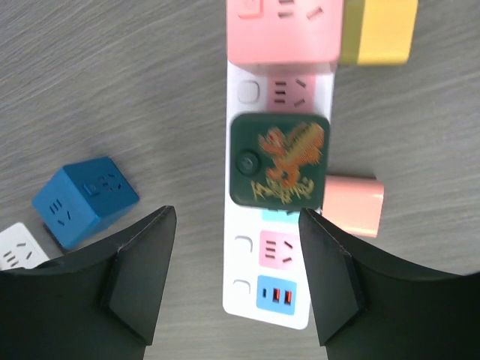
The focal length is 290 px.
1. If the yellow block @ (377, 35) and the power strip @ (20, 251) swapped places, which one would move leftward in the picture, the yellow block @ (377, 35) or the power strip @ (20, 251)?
the yellow block
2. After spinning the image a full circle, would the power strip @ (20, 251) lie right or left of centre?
left
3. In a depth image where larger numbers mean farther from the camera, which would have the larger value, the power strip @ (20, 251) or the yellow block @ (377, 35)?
the power strip
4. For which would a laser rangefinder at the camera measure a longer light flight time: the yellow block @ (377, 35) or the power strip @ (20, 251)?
the power strip
